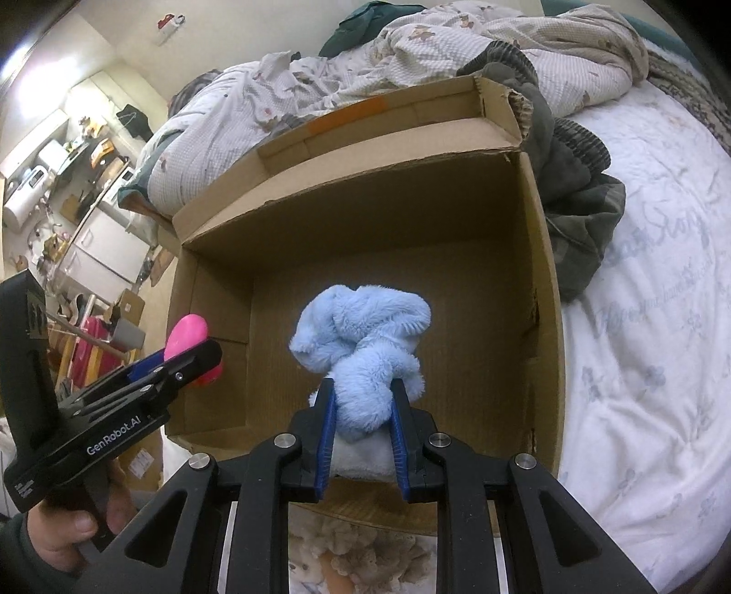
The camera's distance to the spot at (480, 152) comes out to 0.114 m.
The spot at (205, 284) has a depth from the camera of 0.247 m.
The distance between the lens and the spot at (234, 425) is 0.262 m.
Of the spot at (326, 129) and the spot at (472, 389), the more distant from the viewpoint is the spot at (326, 129).
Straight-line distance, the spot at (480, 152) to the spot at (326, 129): 0.237 m.
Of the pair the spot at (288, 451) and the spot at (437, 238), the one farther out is the spot at (437, 238).
